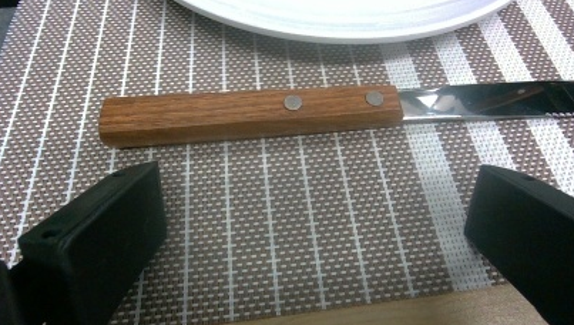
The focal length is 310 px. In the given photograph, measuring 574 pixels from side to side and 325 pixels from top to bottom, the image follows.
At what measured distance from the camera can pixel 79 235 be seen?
5.6 centimetres

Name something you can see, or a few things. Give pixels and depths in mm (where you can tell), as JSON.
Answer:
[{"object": "striped placemat", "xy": [269, 228], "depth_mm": 95}, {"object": "white plate", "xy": [341, 14]}]

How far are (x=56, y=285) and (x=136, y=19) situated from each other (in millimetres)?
116

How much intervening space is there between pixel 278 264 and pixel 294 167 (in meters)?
0.031

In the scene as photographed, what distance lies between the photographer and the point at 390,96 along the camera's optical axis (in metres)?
0.103

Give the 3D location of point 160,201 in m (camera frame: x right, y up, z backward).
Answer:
(-0.034, -0.010, -0.082)

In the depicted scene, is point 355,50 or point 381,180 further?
point 355,50

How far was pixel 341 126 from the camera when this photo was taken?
10.3cm

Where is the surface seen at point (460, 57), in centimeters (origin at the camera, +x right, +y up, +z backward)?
(7.0, 4.2, -12.4)

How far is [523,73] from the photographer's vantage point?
0.121 meters

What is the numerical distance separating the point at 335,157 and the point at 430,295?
50 mm

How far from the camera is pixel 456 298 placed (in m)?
0.087

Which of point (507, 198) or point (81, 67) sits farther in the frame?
point (81, 67)

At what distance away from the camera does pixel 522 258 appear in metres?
0.068

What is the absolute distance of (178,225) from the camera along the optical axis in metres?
0.095

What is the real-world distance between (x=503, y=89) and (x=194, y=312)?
0.129 meters

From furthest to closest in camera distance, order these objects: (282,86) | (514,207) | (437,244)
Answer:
(282,86), (437,244), (514,207)

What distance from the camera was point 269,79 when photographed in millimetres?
119
